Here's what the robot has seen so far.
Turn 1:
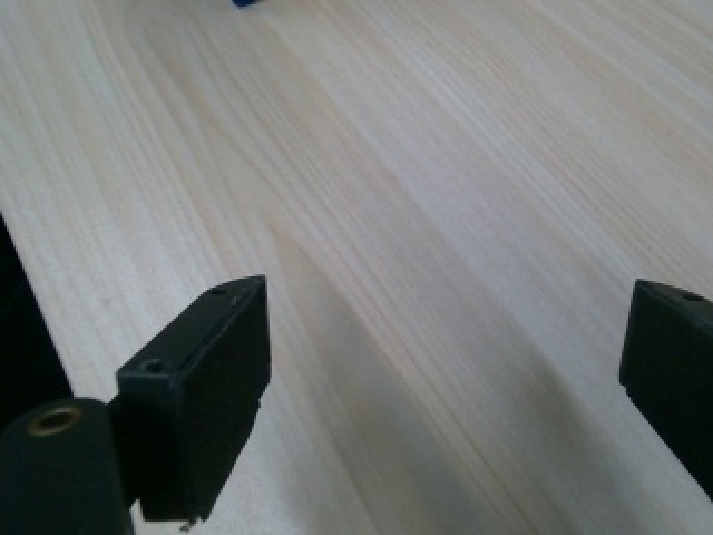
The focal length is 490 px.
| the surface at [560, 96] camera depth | 6 inches |
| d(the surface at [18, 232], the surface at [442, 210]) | 5 inches |
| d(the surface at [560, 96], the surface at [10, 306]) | 11 inches |
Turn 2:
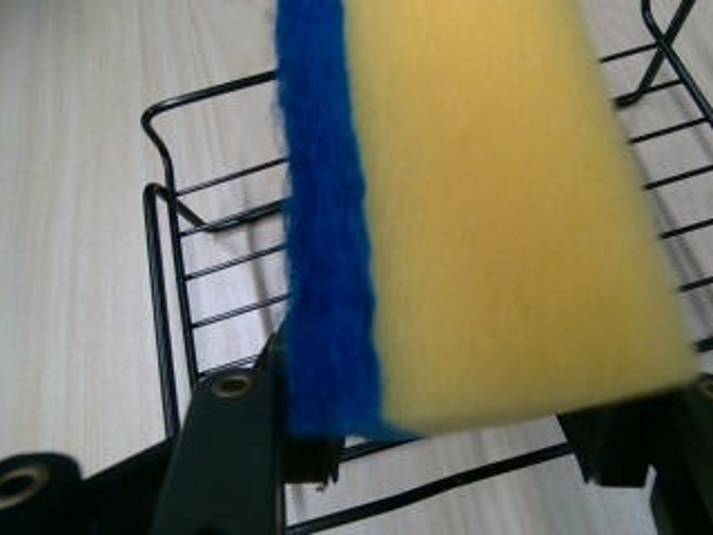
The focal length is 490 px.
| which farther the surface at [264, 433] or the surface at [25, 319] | The surface at [25, 319] |
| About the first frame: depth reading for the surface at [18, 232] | 6 inches |
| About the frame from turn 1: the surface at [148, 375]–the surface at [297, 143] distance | 4 inches |
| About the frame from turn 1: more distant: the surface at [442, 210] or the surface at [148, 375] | The surface at [442, 210] |
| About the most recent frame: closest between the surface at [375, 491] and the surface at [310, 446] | The surface at [310, 446] |
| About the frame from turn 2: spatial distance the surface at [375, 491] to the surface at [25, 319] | 7 inches |
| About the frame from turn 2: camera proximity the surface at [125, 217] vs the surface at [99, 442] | The surface at [99, 442] |
